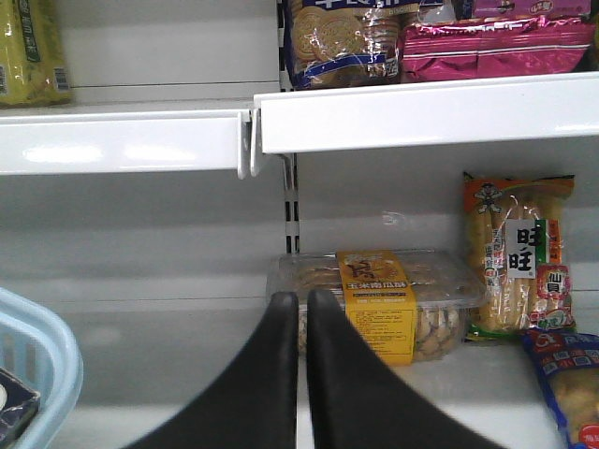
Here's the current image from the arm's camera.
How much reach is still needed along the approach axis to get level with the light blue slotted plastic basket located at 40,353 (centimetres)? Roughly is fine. Looks like 14 cm.
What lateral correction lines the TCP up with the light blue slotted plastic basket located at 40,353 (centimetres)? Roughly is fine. About 16 cm left.
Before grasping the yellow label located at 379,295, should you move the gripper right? Yep
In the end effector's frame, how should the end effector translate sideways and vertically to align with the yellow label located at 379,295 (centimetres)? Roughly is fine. Move 9 cm right and 20 cm down.
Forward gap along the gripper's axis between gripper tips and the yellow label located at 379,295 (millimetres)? Something like 333 mm.
